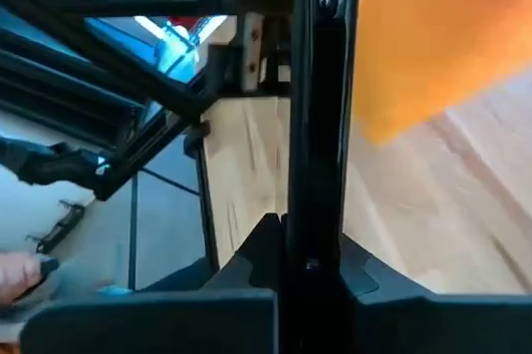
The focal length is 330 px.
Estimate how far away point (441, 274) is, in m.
0.229
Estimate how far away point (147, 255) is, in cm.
184.2
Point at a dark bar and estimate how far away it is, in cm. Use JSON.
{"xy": [93, 46], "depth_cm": 40.5}
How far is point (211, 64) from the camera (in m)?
0.201
